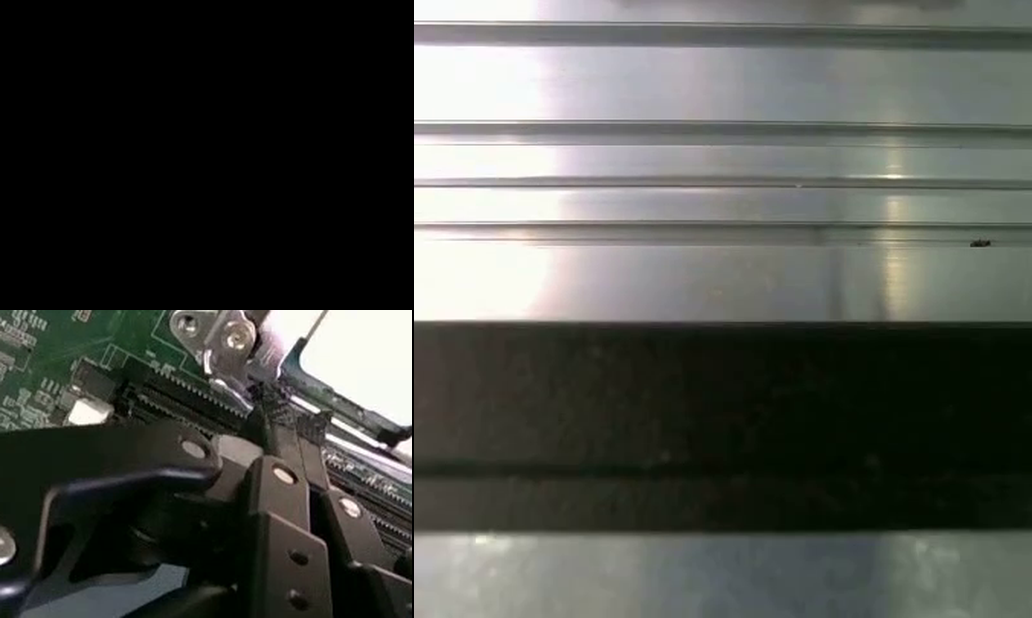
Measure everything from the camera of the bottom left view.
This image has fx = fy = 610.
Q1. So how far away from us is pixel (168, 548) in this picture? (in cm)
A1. approximately 11 cm

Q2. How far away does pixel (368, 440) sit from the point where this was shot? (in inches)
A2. approximately 7 in

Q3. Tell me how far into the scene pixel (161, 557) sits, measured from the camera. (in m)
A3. approximately 0.11 m

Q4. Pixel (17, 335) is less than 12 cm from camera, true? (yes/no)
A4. no

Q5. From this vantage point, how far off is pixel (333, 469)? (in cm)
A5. approximately 18 cm

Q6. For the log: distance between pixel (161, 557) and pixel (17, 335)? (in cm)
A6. approximately 9 cm

